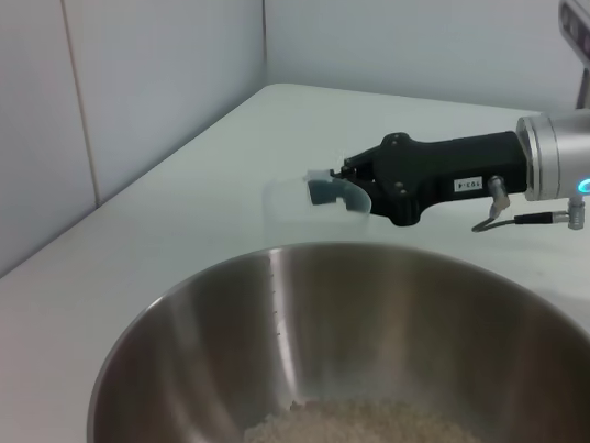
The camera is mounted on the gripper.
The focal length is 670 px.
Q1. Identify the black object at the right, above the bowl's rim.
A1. A robot gripper

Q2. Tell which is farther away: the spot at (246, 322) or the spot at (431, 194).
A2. the spot at (431, 194)

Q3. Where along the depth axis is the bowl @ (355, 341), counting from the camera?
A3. 389mm

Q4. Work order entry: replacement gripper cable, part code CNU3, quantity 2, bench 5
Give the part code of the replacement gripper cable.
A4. CNU3

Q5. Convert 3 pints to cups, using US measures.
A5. 6 cups

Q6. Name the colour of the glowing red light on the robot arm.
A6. It's blue, not red.

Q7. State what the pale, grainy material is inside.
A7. The pale, grainy material is in the large metal bowl.

